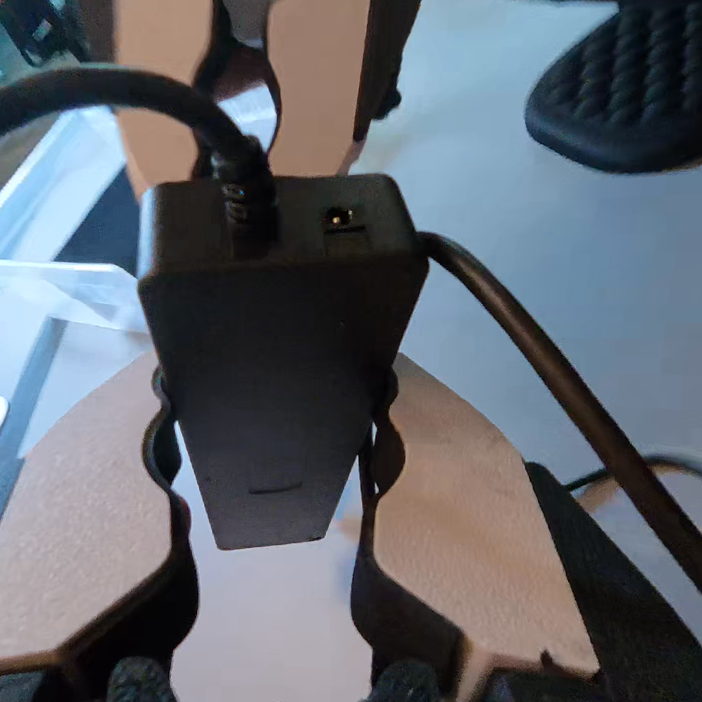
Q1. i need the depth for the surface at (231, 588)
I need it in mm. Tell me briefly.
A1. 263 mm, roughly.

Q2. How far is the surface at (153, 594) from where the picture was taken? I need it in mm. Tell me briefly.
A2. I'd estimate 63 mm.

Q3. Of the surface at (321, 579) and the surface at (665, 19), which one is farther from the camera? Tell me briefly.
A3. I think the surface at (665, 19).

Q4. Compute the depth of the surface at (604, 333) in camera coordinates. I need it in mm. Tell me briefly.
A4. The camera is 271 mm from the surface at (604, 333).

Q5. Is the surface at (511, 230) more in the foreground than the surface at (63, 400)?
A5. Yes

